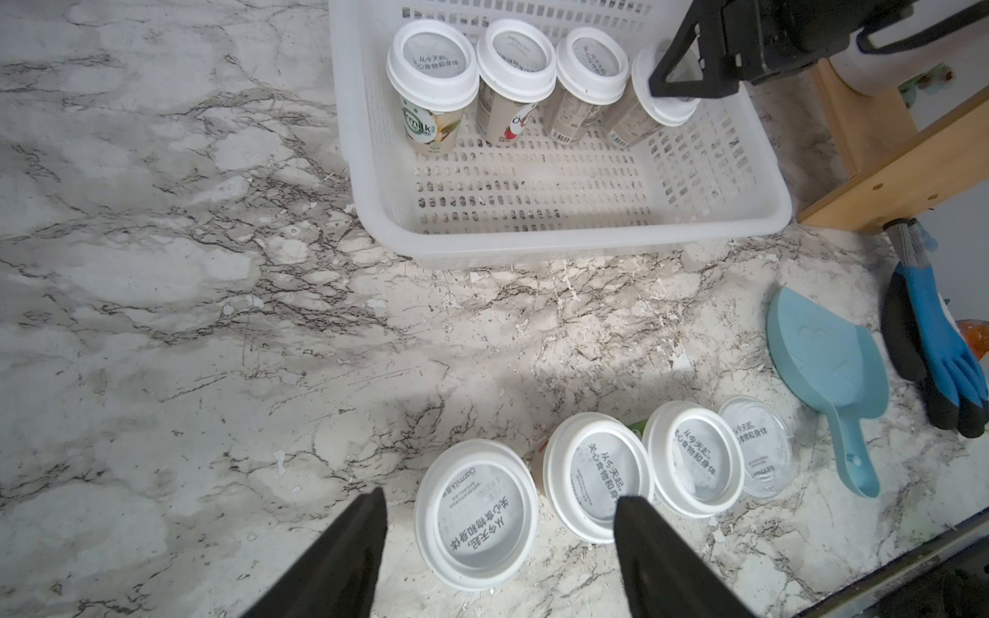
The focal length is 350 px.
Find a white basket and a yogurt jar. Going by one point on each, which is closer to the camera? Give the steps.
White basket: pixel (533, 200), depth ≈ 35.2 cm
Yogurt jar: pixel (430, 65), depth ≈ 27.0 cm
Comparison: 27.0 < 35.2
Closer: yogurt jar
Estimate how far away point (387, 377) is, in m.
0.270
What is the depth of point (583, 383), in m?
0.310
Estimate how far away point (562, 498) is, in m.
0.204
